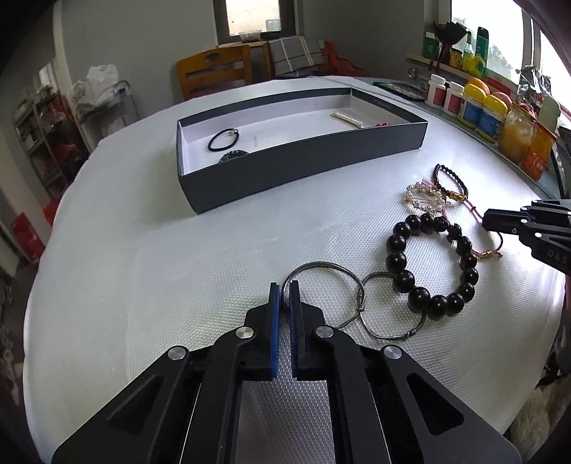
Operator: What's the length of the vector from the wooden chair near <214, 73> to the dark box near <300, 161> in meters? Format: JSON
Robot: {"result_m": 1.148}
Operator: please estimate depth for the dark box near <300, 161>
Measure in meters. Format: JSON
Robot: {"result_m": 0.185}
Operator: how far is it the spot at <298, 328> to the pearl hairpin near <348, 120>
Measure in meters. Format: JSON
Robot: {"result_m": 0.296}
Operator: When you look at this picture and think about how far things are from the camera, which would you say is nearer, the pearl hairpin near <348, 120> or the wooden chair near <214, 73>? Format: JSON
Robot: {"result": "pearl hairpin"}
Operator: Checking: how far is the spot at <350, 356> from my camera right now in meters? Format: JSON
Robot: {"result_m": 0.065}
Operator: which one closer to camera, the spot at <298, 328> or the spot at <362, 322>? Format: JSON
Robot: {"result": "spot at <298, 328>"}
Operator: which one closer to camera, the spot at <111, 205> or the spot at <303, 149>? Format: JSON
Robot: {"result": "spot at <303, 149>"}
